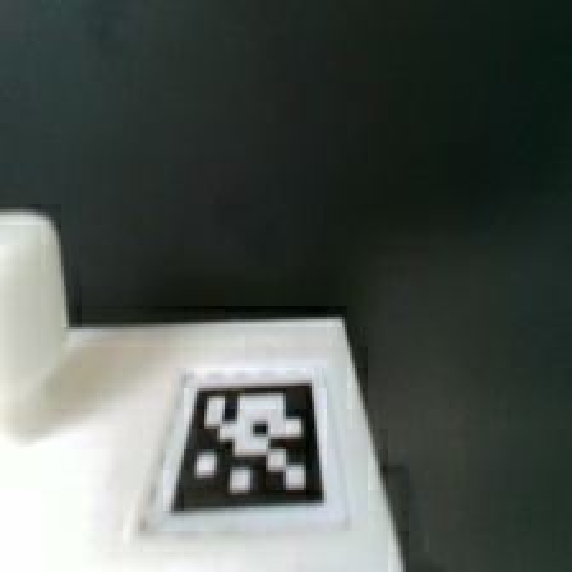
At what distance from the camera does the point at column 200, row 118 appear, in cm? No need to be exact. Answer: 9 cm
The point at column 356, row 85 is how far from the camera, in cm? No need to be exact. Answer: 9 cm
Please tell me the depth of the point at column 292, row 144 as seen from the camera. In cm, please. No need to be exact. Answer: 9 cm
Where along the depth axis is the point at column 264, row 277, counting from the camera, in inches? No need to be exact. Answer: 4 in
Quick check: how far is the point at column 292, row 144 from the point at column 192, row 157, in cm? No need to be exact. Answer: 2 cm
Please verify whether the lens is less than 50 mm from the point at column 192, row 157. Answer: no
